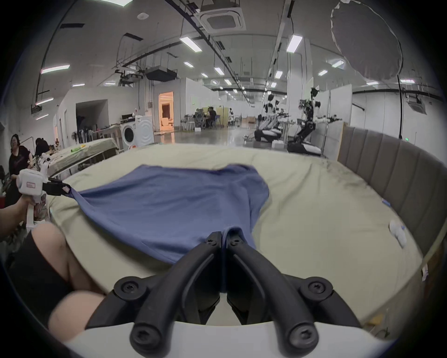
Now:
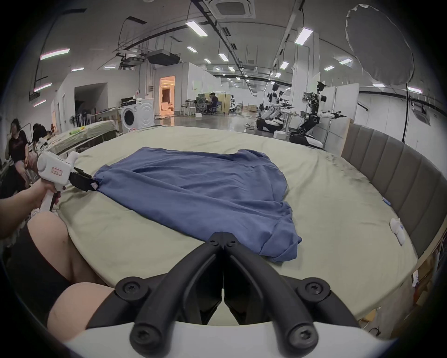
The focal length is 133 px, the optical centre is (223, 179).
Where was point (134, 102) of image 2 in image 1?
[133, 119]
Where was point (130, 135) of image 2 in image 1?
[128, 153]
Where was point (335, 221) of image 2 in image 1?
[320, 230]
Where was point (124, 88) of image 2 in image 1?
[124, 104]
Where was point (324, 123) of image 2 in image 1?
[321, 129]
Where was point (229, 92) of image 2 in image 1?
[227, 105]
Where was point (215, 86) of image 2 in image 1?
[213, 100]
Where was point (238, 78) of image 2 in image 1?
[235, 91]
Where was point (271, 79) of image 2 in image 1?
[267, 89]
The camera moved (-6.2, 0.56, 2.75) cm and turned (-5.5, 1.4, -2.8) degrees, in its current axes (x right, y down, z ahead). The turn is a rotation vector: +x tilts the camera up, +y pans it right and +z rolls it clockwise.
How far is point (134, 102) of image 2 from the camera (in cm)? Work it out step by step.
Match in image 1: (133, 119)
Lens distortion: too large to triangulate
Depth by eye ≈ 203.7 cm
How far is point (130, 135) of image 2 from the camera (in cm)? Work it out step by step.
Match in image 1: (128, 153)
Lens distortion: too large to triangulate
Depth by eye ≈ 87.3 cm
